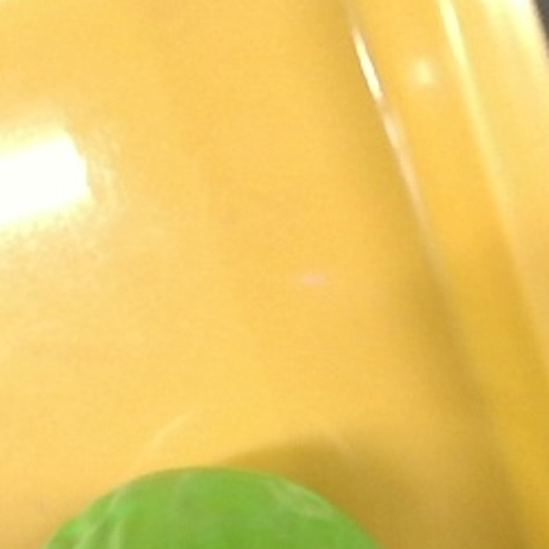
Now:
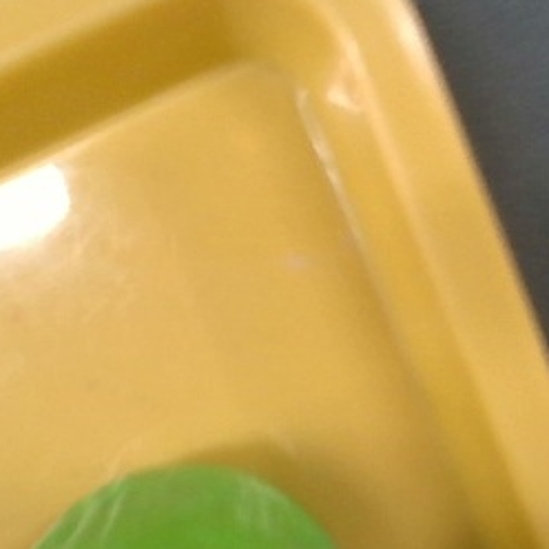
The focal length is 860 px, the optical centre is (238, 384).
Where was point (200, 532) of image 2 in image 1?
moved
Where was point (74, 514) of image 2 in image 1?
moved
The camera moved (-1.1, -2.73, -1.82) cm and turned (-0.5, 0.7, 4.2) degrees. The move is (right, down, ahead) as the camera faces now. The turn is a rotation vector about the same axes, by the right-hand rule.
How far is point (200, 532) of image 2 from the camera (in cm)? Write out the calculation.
In image 1: it moved, so can't triangulate
Depth ~ 15.2 cm
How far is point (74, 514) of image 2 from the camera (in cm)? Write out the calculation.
In image 1: it moved, so can't triangulate
Depth ~ 16.9 cm
